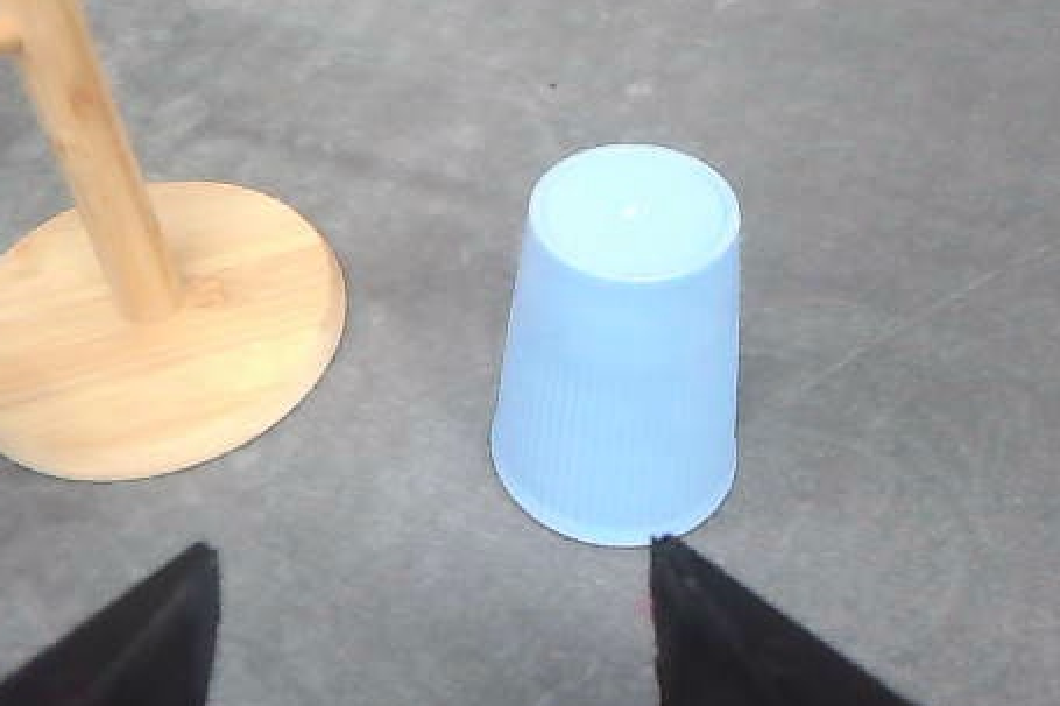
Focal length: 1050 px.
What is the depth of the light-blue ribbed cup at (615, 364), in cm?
33.0
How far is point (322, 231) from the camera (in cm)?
44.8
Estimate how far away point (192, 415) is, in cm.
37.3
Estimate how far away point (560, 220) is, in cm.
28.6
